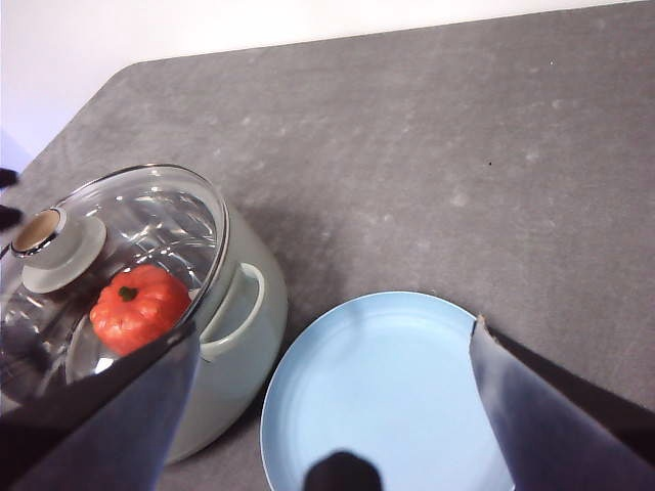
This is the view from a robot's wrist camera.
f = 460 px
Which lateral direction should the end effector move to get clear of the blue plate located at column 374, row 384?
left
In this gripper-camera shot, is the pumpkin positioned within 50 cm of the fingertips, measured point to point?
yes
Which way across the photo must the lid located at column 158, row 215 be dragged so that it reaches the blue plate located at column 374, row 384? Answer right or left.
right
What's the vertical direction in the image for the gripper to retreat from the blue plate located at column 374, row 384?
up
